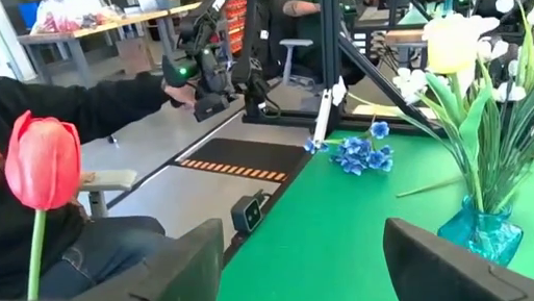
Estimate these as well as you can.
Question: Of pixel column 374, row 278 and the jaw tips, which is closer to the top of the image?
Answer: The jaw tips.

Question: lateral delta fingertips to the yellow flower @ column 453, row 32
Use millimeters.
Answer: Right 128 millimeters.

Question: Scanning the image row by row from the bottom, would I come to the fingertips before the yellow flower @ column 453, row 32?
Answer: Yes.

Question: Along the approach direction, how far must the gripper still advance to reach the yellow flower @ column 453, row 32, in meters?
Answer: 0.182 meters.

